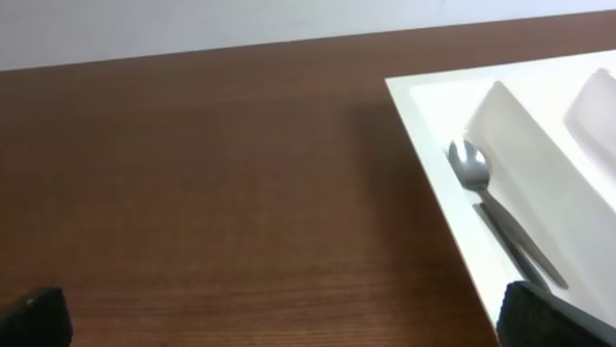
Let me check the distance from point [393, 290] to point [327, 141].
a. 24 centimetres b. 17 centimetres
b
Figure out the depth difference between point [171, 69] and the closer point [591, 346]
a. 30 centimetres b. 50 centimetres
b
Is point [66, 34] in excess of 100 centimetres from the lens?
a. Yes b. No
b
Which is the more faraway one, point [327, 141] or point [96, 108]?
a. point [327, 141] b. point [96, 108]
b
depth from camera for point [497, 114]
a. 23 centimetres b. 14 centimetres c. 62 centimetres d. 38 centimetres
d
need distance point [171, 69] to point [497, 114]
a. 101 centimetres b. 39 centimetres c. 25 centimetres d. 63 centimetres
b
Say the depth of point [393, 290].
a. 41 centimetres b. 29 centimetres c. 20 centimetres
b
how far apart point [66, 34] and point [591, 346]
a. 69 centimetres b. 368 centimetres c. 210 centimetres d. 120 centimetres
a
